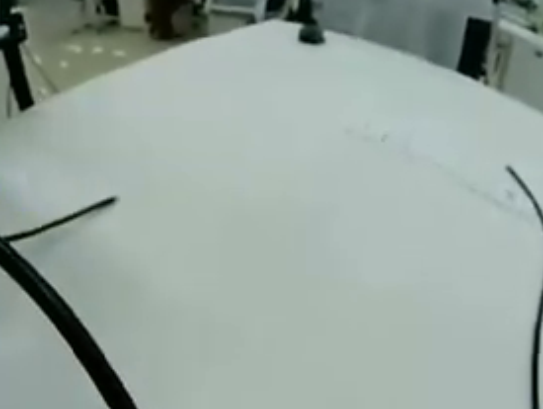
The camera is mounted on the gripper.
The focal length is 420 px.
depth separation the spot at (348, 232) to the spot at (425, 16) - 70.3 cm.
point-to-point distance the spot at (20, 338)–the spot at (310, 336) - 22.3 cm.
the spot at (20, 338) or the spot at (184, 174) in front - The spot at (20, 338).
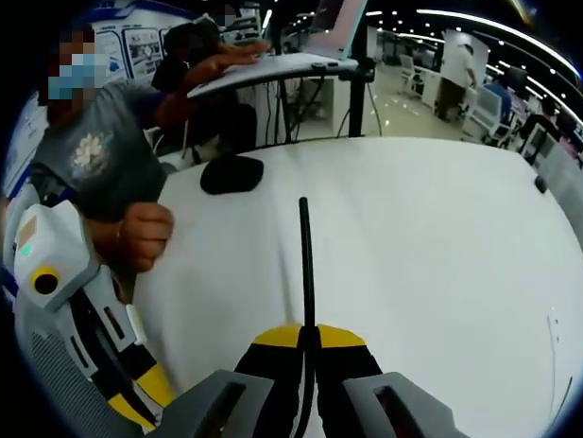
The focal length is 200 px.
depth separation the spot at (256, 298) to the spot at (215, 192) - 9.6 cm.
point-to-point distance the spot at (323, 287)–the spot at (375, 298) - 5.0 cm.
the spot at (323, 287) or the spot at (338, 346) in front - The spot at (338, 346).
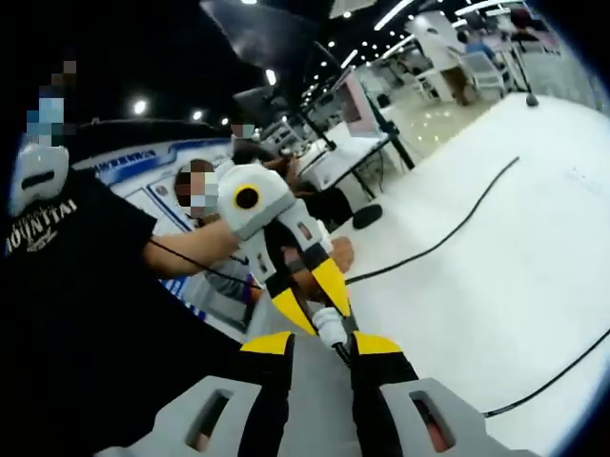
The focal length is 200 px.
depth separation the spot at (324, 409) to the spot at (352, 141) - 53.6 cm.
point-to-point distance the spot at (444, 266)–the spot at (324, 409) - 30.7 cm.
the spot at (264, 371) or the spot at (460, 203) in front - The spot at (264, 371).
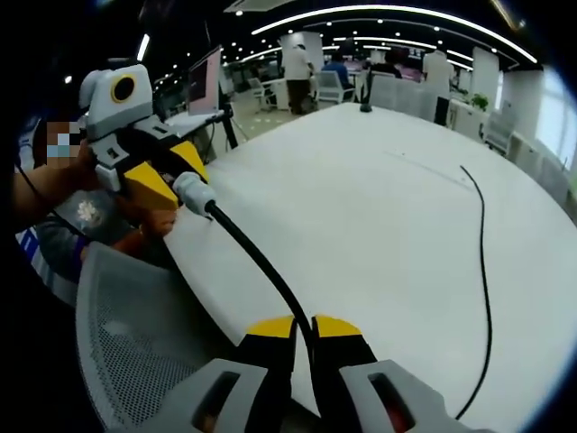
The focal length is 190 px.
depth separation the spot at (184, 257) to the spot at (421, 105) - 48.8 cm.
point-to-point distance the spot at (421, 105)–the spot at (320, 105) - 260.0 cm.
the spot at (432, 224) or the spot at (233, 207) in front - The spot at (432, 224).
